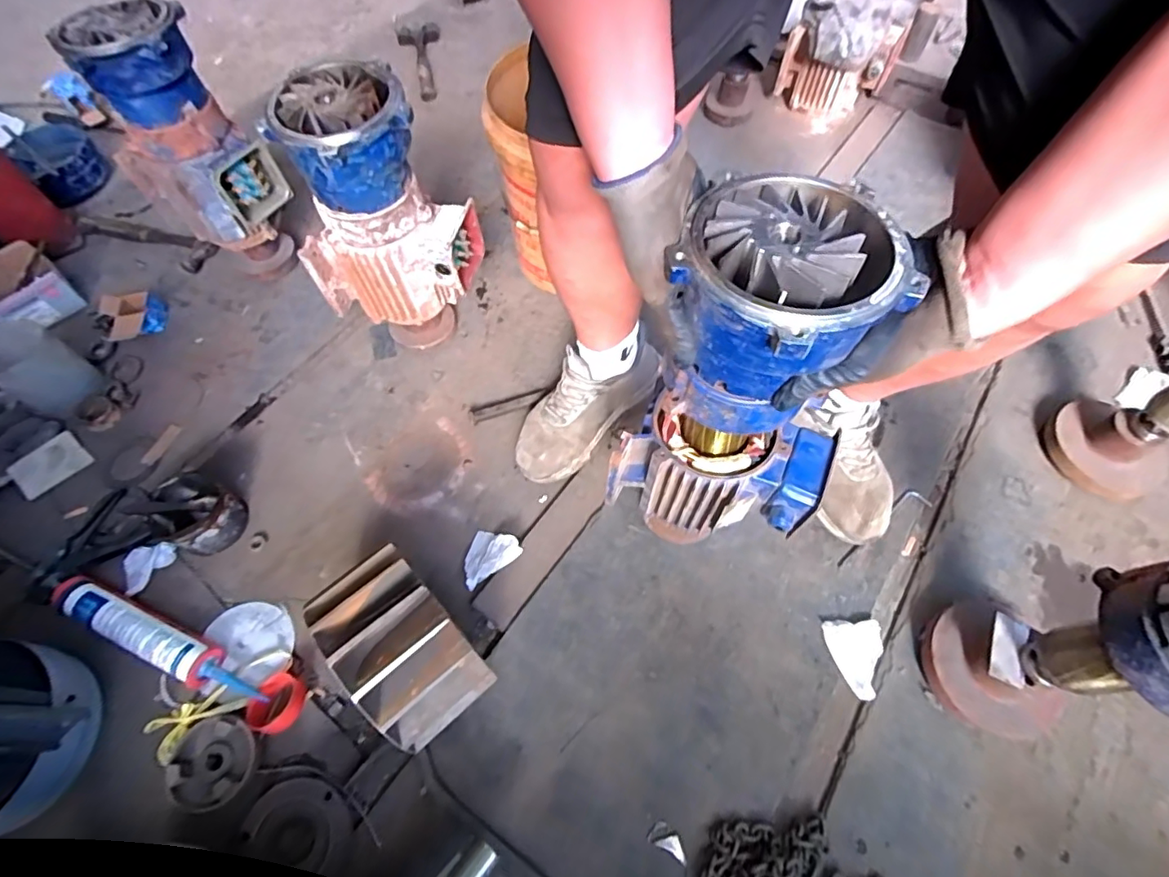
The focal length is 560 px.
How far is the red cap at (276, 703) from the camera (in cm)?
73.7
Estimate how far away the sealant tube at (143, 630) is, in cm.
76.9
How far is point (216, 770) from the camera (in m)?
0.68
